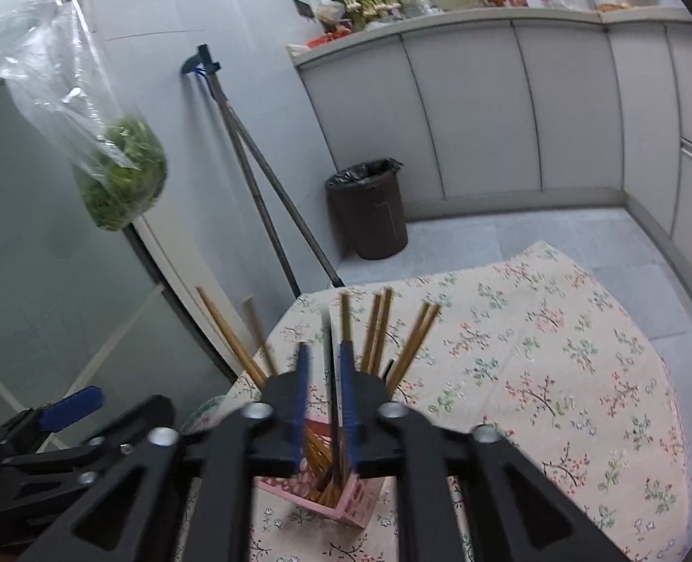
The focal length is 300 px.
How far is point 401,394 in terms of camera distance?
32.9 cm

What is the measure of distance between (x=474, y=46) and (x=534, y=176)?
0.52 meters

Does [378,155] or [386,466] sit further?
[378,155]

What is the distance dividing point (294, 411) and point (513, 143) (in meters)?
1.15

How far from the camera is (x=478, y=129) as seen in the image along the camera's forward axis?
90.8cm

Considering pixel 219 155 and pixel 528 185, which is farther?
pixel 528 185

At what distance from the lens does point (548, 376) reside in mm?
273

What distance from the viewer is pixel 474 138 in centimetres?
93.4

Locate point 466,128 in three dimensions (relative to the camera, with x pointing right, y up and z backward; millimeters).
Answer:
(439, 535, -920)

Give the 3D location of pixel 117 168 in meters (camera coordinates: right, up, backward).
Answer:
(-0.182, 0.092, -0.180)

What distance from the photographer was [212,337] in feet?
1.41

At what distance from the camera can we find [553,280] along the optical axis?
0.37 meters

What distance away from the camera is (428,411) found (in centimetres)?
30.0

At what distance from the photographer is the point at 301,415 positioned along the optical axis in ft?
0.26

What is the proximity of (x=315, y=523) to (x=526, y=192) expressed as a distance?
120.2 centimetres

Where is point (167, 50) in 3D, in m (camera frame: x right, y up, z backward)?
(-0.378, 0.507, -0.428)

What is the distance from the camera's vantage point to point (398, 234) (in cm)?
106.3

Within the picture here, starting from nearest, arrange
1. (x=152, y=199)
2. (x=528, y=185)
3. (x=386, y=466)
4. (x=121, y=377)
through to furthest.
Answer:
(x=386, y=466), (x=152, y=199), (x=121, y=377), (x=528, y=185)

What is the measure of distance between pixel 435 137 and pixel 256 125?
630mm

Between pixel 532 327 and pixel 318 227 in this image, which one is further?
pixel 318 227

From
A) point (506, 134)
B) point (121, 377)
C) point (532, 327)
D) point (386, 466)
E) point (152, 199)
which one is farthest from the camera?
point (506, 134)

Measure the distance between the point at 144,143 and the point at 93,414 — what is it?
301 mm

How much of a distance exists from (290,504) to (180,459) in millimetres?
271
